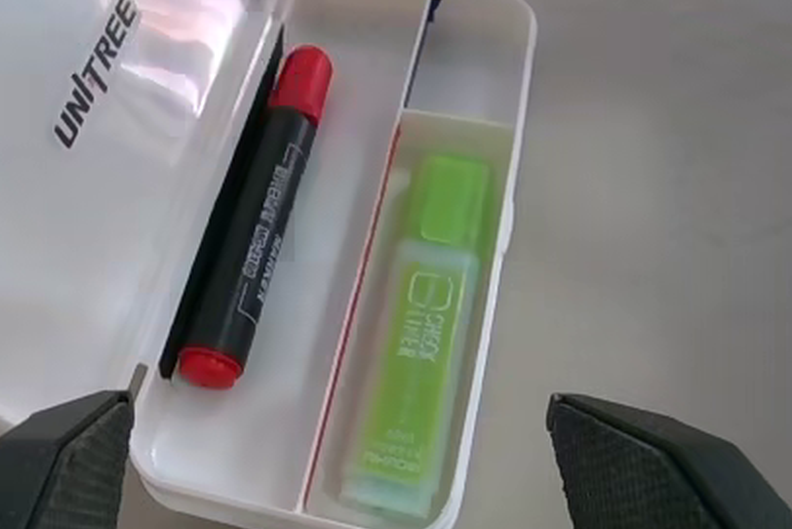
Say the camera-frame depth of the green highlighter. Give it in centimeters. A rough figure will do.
Close to 19 cm.
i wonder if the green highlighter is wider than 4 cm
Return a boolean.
false
